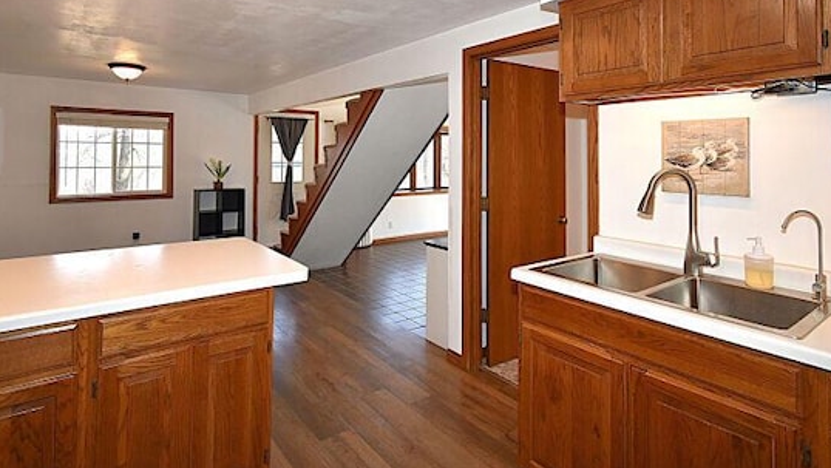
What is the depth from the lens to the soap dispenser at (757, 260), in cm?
181.5
